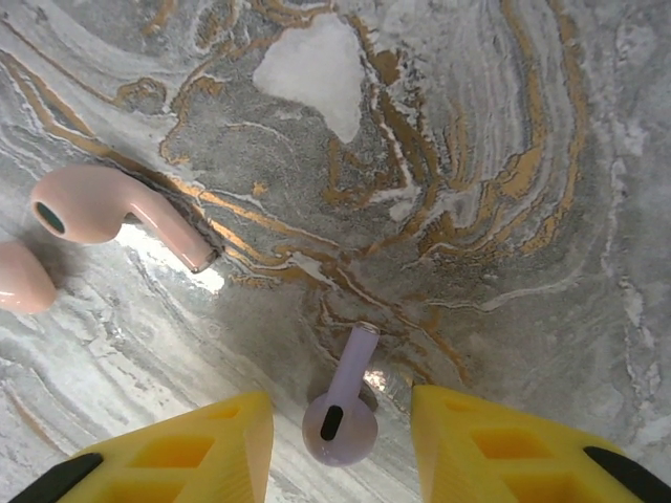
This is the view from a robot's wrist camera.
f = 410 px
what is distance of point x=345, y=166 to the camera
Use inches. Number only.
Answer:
3.1
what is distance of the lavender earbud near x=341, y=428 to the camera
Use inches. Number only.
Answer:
3.5
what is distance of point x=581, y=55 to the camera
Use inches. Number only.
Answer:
2.7
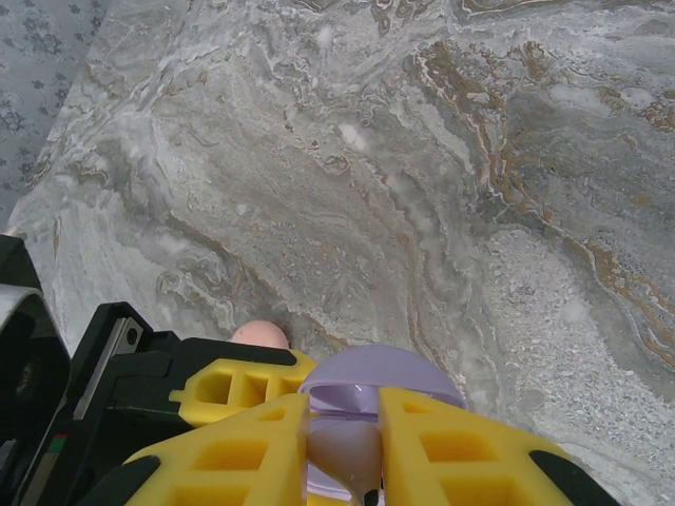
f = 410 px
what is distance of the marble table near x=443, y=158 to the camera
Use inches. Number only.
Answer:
11.4
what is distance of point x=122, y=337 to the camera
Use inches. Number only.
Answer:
5.7
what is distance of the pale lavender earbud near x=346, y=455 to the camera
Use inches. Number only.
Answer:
3.3
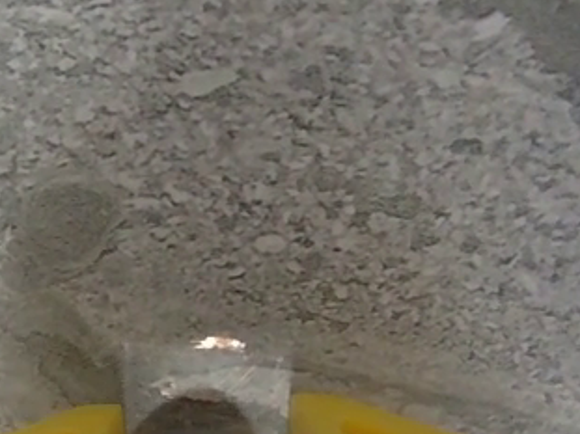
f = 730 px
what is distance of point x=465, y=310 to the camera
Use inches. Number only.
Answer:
3.6
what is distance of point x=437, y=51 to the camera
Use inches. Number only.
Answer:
3.0
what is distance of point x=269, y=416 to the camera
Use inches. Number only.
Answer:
3.8
